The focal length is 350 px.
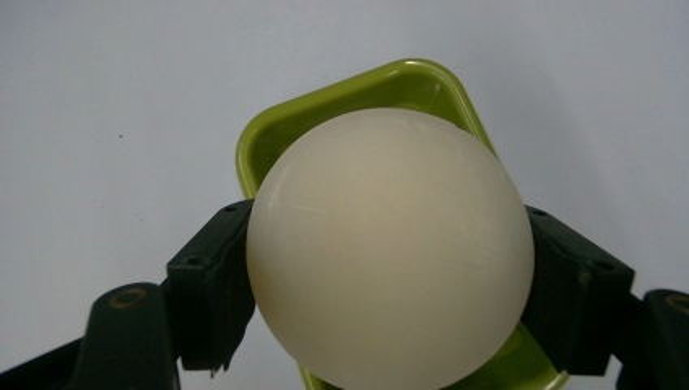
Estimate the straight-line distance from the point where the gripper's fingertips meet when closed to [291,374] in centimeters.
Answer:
8.6

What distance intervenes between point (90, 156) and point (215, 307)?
15.9 centimetres

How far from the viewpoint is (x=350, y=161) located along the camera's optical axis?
7.4 centimetres

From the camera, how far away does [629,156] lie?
15.9cm

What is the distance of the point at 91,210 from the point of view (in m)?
0.172

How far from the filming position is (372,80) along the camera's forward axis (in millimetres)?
136

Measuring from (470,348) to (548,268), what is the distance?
24 millimetres

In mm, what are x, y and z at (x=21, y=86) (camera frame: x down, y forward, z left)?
(-58, 190, 174)

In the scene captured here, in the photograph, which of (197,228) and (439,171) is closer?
(439,171)

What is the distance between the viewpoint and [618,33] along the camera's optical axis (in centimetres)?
17.1

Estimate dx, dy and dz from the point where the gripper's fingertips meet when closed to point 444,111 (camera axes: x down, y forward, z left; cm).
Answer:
(-3.9, 2.6, -3.1)

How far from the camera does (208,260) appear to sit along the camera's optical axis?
66 mm

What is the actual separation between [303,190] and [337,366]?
0.038 m

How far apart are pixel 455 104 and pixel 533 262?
0.073m

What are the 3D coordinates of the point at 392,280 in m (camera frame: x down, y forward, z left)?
(0.018, 0.072, -0.010)

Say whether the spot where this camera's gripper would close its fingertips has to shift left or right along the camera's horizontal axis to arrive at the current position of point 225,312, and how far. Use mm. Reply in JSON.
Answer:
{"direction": "left", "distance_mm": 32}

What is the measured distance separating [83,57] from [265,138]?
5.25 inches

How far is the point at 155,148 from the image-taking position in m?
0.176

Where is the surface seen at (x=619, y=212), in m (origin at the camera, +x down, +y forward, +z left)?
(0.008, 0.155, -0.122)

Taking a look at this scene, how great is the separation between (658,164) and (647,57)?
5.3 centimetres

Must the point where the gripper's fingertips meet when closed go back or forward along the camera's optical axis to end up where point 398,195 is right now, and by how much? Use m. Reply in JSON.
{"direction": "back", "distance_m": 0.040}

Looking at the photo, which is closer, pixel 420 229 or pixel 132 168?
pixel 420 229

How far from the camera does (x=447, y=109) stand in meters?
0.136

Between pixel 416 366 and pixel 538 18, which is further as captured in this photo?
pixel 538 18

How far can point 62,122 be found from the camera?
0.183 m
